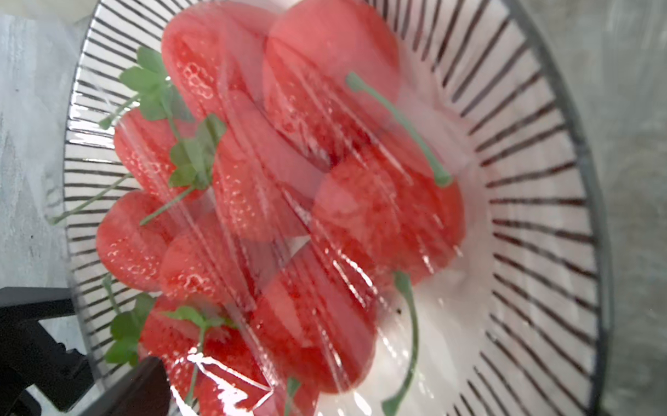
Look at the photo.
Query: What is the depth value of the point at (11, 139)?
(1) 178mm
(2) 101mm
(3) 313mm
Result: (3) 313mm
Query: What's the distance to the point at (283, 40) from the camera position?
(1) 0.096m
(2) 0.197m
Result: (1) 0.096m
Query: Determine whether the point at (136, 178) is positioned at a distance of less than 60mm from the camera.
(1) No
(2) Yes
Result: (1) No
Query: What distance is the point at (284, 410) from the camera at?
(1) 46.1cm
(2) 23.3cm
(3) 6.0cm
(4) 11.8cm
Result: (4) 11.8cm
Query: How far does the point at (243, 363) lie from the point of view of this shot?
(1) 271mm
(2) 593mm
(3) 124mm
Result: (3) 124mm
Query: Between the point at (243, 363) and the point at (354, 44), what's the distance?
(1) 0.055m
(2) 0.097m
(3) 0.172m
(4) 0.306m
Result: (2) 0.097m
